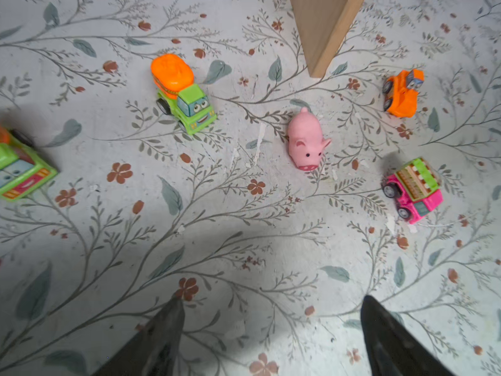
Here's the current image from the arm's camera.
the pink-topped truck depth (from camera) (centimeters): 18
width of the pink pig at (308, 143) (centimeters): 3
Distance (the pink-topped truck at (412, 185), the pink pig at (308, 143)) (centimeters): 10
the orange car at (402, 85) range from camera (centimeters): 22
